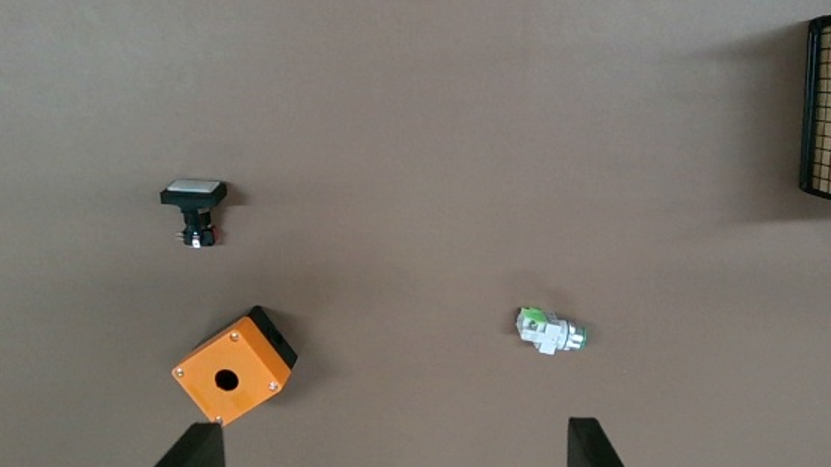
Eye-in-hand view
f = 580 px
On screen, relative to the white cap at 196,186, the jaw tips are lower.
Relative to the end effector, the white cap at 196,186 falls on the left.
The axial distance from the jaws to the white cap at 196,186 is 0.376 m.
